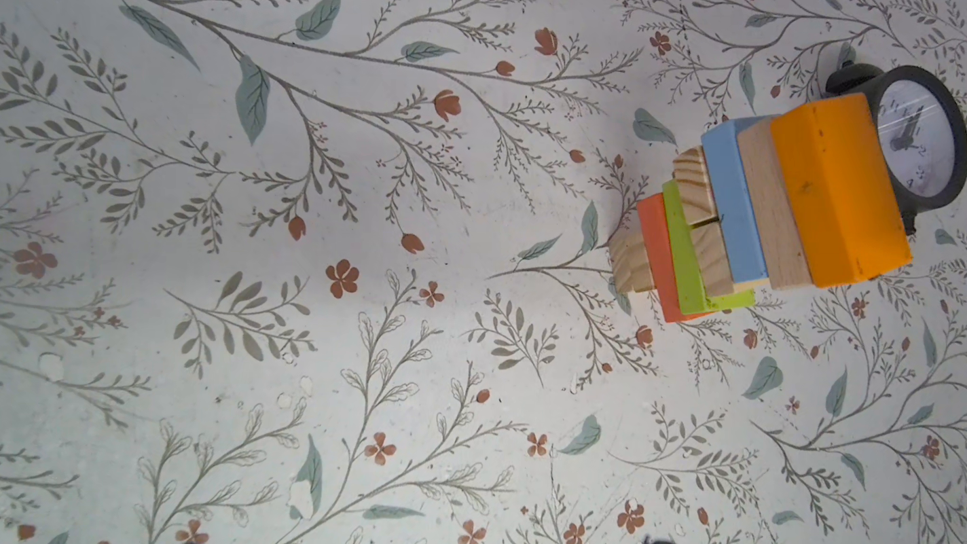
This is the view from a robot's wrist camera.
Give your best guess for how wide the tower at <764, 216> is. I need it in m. 0.063 meters
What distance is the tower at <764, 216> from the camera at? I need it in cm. 17.5 centimeters
